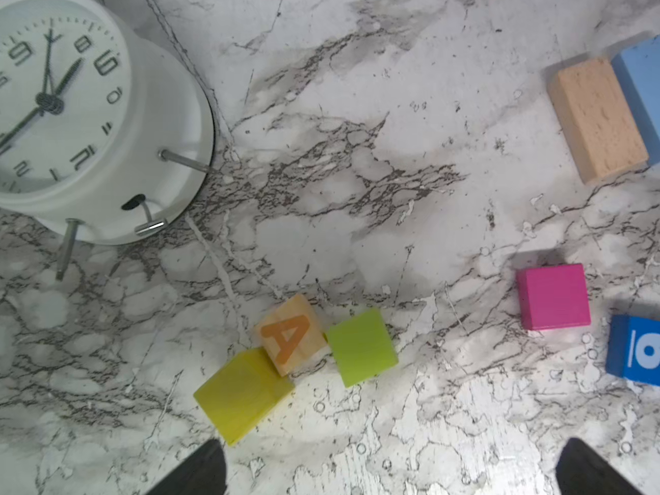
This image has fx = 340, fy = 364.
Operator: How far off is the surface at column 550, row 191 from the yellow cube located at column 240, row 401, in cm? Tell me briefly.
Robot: 19cm
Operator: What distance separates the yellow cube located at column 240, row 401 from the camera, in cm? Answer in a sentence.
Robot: I'd estimate 17cm.
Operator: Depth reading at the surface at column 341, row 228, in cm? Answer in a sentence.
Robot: I'd estimate 20cm.
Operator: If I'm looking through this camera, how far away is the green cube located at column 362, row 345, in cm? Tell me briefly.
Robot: About 17cm.
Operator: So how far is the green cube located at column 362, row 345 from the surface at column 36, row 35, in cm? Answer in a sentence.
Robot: My estimate is 22cm.
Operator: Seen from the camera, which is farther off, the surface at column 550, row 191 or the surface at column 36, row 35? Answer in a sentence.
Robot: The surface at column 36, row 35, it's more distant.
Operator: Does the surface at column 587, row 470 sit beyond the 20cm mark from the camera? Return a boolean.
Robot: false
